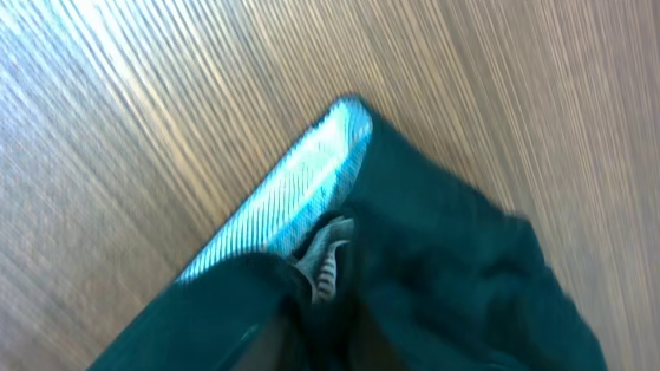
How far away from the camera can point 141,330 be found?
15.4 cm

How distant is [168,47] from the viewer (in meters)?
0.138

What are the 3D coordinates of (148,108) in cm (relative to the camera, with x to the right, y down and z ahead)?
(-6.7, -2.9, 13.9)

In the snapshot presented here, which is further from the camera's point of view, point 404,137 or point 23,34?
point 404,137

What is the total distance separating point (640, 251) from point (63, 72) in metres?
0.366

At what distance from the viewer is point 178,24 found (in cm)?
13.7

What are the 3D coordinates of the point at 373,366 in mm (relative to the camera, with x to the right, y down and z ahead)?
(7, 29, 61)

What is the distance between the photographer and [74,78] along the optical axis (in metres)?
0.128

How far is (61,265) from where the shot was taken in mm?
139

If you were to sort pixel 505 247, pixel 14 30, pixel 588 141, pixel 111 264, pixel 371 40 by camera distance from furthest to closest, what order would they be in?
pixel 588 141, pixel 505 247, pixel 371 40, pixel 111 264, pixel 14 30

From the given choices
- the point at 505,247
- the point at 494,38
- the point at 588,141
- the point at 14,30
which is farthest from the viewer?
the point at 588,141

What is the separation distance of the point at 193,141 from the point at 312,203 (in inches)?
2.18

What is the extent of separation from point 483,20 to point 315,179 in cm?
11.7

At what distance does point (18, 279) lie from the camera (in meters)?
0.134

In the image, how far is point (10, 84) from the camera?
0.399 feet

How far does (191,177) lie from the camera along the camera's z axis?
0.493ft

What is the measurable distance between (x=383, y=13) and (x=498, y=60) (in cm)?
7.2

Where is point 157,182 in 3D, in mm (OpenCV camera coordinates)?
(-66, -1, 146)

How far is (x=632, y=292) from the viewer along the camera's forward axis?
0.290m

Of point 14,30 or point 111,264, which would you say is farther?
point 111,264

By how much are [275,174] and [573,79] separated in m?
0.184

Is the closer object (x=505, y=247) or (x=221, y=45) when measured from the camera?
(x=221, y=45)

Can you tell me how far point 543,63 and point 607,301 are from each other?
18.7 centimetres
